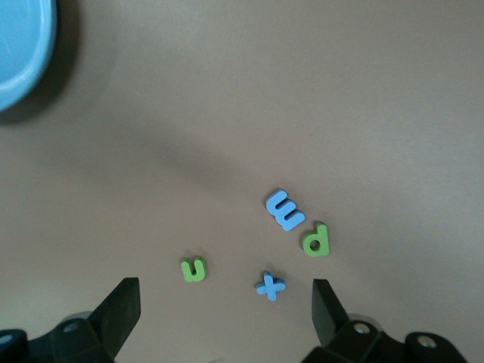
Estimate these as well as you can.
For the next grasp on the small green foam letter at 193,270, shift left or shift right?

left

how far is the hand from the blue plate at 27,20 at the finger tips
Give it in millimeters. Number only.

294

how far is the small green foam letter at 193,270 in front of gripper along the direction its pointing
Give it in millimeters. Number only.

142

